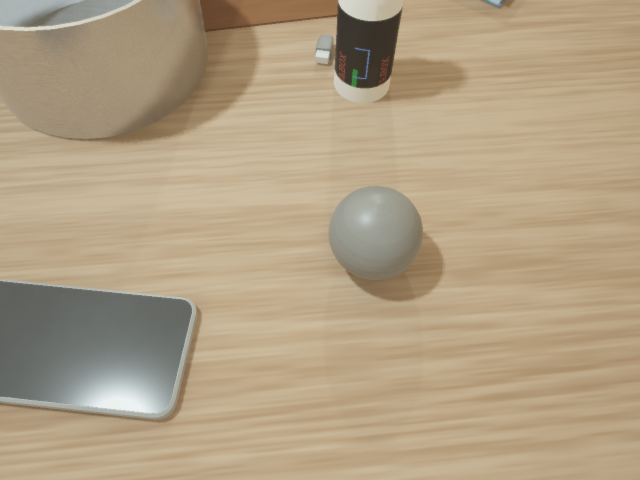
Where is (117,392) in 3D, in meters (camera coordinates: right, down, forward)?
(-0.110, 0.083, 0.289)

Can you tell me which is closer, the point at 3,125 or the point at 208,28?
the point at 3,125

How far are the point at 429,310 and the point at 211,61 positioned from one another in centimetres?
26.9

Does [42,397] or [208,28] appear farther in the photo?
[208,28]

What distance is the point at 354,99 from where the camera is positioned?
41.3 centimetres

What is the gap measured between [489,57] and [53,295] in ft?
1.233

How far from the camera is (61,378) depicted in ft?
0.959

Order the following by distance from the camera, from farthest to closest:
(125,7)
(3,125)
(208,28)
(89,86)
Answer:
(208,28) → (3,125) → (89,86) → (125,7)

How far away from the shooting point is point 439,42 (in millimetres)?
452

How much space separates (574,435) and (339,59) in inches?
11.39

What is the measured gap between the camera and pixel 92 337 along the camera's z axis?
0.305 meters

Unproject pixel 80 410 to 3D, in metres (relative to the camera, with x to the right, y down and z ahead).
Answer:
(-0.129, 0.092, 0.287)

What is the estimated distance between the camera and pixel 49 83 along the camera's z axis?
341mm

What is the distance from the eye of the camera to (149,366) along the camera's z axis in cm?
29.6

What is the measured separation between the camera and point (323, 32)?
17.97 inches

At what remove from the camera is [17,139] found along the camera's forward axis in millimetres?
390

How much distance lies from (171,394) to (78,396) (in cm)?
5.0
